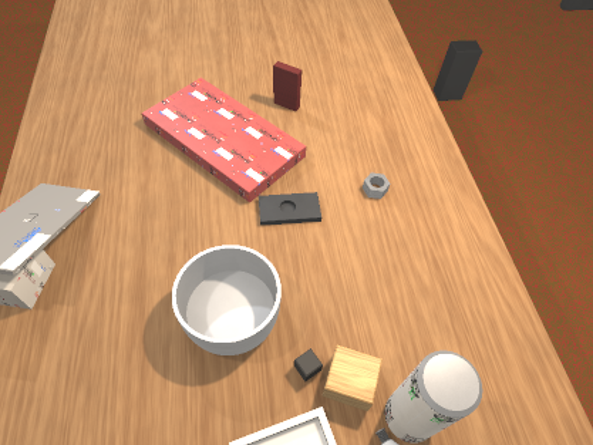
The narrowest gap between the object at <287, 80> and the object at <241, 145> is 5.5 centimetres.
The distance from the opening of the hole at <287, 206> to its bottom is 0.6 centimetres.
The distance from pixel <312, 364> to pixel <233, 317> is 10.7 centimetres.
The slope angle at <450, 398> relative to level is 0 deg.
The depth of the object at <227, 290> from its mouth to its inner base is 4.7 centimetres.
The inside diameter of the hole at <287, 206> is 2.2 centimetres.
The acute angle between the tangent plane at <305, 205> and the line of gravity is 90 deg.
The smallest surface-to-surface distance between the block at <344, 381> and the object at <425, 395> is 1.7 centimetres.
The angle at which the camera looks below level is 55 deg.
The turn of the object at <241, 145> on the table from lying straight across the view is 41 deg.
